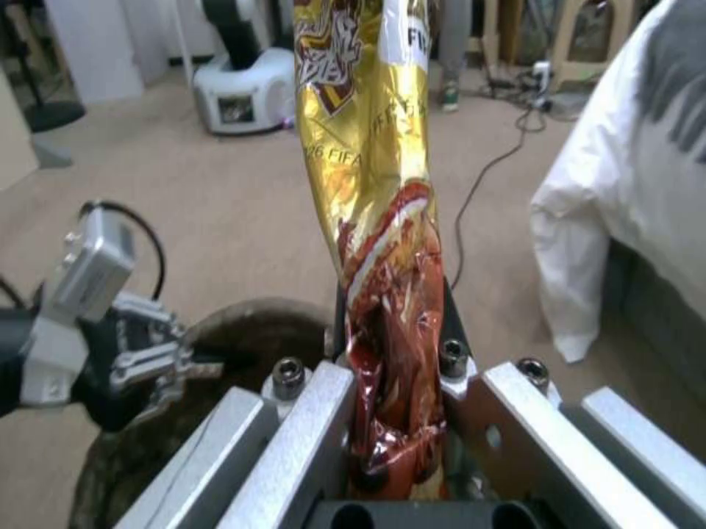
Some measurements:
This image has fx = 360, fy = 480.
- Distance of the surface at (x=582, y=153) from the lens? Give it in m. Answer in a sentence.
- The range from the camera to the surface at (x=582, y=153) is 0.63 m.
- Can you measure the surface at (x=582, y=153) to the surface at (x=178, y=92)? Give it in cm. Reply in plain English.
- Straight-line distance, the surface at (x=582, y=153) to the surface at (x=178, y=92): 233 cm.
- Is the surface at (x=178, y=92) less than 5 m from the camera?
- Yes
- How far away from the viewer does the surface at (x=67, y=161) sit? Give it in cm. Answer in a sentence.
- The surface at (x=67, y=161) lies at roughly 157 cm from the camera.
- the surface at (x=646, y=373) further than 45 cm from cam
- Yes
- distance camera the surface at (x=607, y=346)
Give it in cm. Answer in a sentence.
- The z-distance from the camera to the surface at (x=607, y=346) is 80 cm.
